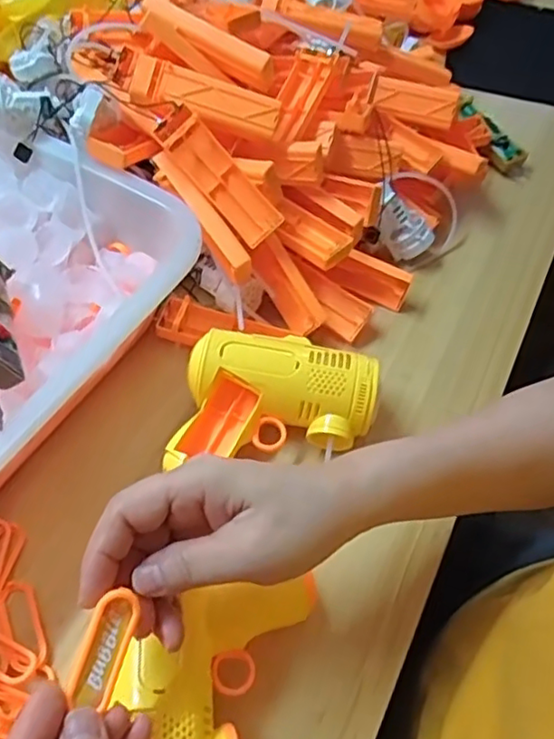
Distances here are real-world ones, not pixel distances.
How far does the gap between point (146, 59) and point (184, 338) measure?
8.06 inches

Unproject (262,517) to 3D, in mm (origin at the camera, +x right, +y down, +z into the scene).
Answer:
(-7, 64, 262)

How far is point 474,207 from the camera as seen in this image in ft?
1.938

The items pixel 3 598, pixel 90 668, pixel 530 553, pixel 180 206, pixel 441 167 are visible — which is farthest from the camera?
pixel 441 167

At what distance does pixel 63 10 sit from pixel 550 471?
51.1cm

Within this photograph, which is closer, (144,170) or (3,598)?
(3,598)

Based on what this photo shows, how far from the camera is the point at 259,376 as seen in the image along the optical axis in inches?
16.06

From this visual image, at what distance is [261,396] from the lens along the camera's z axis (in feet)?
1.344

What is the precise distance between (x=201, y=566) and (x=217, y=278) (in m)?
0.276

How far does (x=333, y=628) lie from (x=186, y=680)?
0.101 m

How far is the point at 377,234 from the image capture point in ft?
1.728

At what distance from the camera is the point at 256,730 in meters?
0.325

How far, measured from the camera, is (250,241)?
46.4cm

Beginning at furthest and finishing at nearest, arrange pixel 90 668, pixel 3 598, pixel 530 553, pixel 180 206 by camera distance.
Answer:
pixel 530 553
pixel 180 206
pixel 3 598
pixel 90 668

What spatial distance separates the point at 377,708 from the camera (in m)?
0.349

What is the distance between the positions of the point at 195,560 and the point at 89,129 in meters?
0.334

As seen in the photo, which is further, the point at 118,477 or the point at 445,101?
the point at 445,101

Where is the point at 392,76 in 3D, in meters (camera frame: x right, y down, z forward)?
(0.106, -0.270, 0.577)

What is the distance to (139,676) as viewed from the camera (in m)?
0.290

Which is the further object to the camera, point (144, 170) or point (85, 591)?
point (144, 170)

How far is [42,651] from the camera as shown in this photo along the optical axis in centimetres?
34.1

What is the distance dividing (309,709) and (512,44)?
2.665 ft

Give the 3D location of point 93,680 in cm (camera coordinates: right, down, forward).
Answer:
(-7.7, 13.1, 25.3)
